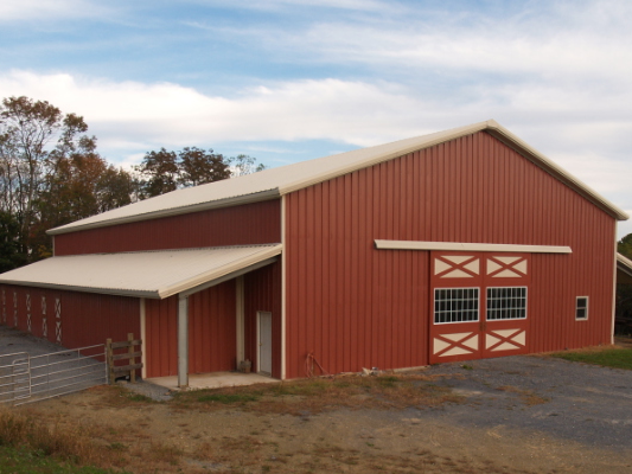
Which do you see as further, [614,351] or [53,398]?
[614,351]

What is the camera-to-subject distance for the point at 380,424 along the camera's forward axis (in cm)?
1043

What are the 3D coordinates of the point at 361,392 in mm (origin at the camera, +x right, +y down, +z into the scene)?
(962, 3336, 13098)

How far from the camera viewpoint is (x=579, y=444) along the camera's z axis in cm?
948

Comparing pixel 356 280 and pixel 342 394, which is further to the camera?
pixel 356 280

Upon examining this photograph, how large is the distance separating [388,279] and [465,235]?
3285mm

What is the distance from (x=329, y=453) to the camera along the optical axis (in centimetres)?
873

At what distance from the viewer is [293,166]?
2269cm

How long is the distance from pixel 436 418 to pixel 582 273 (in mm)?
12801

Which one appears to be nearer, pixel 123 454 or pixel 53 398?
pixel 123 454

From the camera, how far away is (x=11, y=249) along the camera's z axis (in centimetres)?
4635

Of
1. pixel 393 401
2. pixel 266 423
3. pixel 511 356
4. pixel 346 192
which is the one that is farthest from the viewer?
pixel 511 356

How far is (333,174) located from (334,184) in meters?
0.31

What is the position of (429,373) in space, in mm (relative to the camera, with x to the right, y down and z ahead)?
(2975, 3583, 16062)

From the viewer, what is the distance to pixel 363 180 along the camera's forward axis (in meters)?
16.1

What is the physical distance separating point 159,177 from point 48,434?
4936cm

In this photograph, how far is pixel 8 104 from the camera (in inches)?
1950

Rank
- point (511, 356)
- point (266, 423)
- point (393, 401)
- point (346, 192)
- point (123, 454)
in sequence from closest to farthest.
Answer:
point (123, 454)
point (266, 423)
point (393, 401)
point (346, 192)
point (511, 356)

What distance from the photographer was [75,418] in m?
10.3

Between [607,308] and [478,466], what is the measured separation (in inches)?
638

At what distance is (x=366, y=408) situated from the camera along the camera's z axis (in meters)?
11.7

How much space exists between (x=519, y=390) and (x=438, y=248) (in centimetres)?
495

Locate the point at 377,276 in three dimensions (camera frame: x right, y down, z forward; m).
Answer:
(1.64, 1.06, 16.36)
